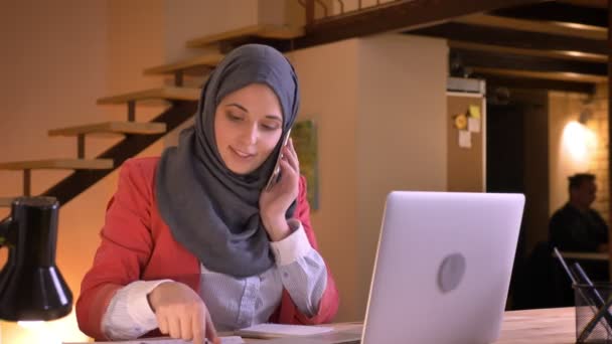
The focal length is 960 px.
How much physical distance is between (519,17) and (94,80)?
313cm

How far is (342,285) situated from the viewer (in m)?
5.73

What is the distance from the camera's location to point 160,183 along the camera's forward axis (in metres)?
2.17

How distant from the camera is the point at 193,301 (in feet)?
5.36

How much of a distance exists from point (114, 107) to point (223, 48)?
3.70 feet

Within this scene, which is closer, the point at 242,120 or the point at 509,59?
the point at 242,120

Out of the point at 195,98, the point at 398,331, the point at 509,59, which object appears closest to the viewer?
the point at 398,331

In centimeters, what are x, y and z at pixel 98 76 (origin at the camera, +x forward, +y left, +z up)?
(719, 155, 71)

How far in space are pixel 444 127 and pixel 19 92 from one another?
9.97 feet

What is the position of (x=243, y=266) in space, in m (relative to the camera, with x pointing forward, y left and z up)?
(2.16, 0.14, -0.21)

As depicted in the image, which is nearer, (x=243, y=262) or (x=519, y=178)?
(x=243, y=262)

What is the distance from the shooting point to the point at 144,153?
6695 mm

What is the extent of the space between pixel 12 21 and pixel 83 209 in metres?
1.43

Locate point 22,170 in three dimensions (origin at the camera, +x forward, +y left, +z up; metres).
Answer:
(6.55, 1.92, 0.01)

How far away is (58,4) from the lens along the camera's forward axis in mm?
7051

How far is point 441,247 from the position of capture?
164 centimetres

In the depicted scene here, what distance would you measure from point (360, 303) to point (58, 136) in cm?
258

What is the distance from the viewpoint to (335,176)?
5805 mm

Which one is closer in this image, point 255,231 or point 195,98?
point 255,231

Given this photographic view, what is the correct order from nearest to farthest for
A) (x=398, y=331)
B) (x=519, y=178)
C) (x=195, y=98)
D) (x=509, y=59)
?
1. (x=398, y=331)
2. (x=195, y=98)
3. (x=509, y=59)
4. (x=519, y=178)

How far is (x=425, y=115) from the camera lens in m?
5.90

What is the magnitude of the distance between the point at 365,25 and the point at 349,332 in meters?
3.75

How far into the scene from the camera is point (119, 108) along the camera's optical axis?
281 inches
